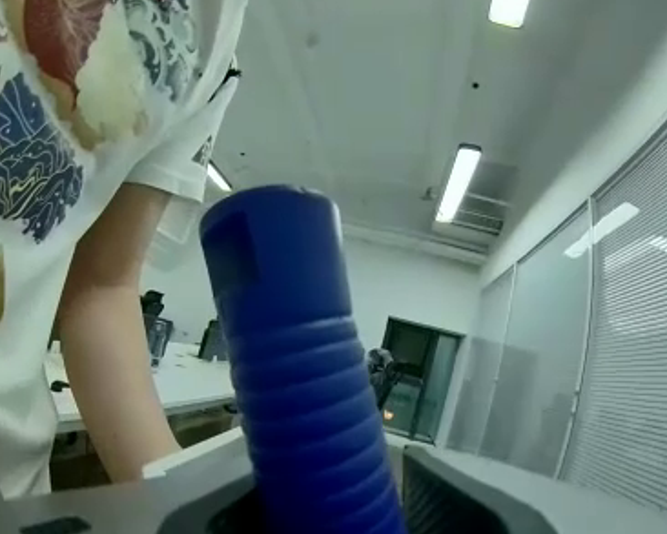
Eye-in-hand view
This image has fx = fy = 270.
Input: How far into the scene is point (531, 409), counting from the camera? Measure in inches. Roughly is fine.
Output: Approx. 56 inches.
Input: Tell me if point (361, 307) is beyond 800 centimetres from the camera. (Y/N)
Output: N.
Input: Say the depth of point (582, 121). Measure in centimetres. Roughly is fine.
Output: Approx. 154 centimetres.
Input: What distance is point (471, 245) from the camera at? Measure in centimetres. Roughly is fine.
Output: Approx. 389 centimetres.
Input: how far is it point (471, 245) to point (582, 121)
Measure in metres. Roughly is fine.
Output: Approx. 2.50 metres.
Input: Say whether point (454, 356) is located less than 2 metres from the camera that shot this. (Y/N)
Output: N.
